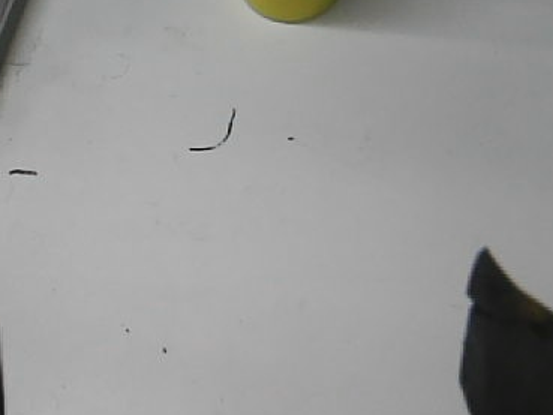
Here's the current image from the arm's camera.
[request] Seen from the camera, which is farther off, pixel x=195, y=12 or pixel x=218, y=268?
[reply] Pixel x=195, y=12
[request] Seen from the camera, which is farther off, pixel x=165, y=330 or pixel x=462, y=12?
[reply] Pixel x=462, y=12
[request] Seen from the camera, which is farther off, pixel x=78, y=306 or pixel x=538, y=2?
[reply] Pixel x=538, y=2
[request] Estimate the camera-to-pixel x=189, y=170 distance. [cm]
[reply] About 40.7 cm
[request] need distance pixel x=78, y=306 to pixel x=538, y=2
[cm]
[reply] About 32.9 cm
